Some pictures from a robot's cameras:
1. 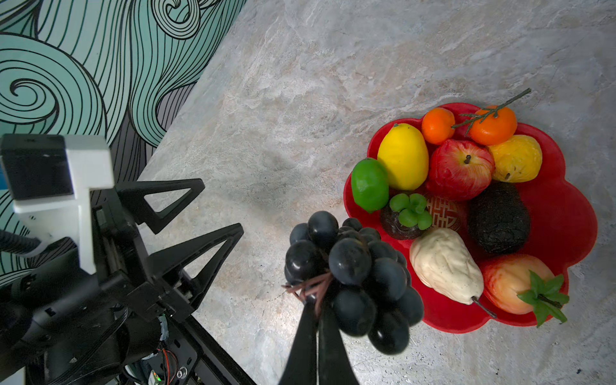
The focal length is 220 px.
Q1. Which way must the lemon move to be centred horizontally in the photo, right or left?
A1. Left.

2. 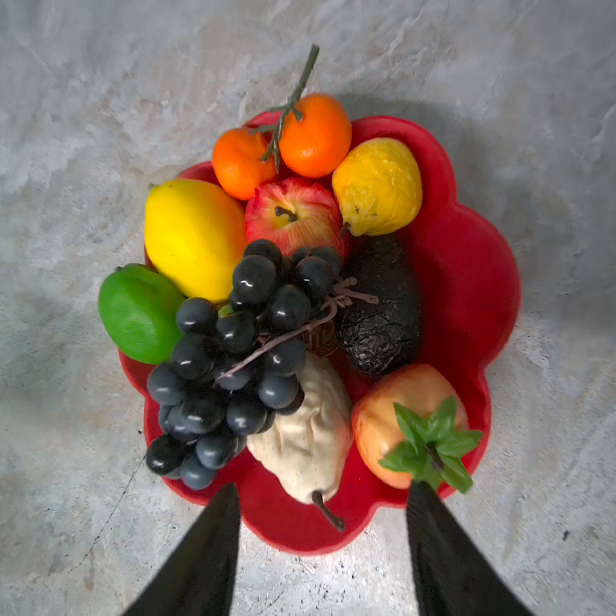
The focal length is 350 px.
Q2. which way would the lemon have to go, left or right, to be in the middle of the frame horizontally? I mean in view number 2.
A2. Right.

